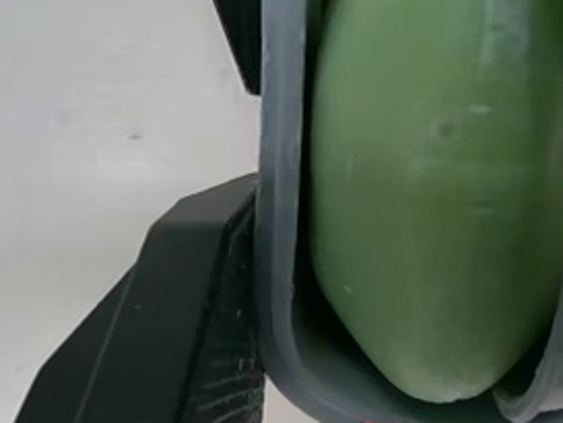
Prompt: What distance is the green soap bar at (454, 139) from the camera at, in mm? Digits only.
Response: 62

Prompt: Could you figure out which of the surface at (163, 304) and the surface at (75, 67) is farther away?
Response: surface at (75, 67)

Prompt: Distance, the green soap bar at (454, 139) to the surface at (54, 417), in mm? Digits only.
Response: 38

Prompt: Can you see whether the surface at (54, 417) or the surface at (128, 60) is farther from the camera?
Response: surface at (128, 60)

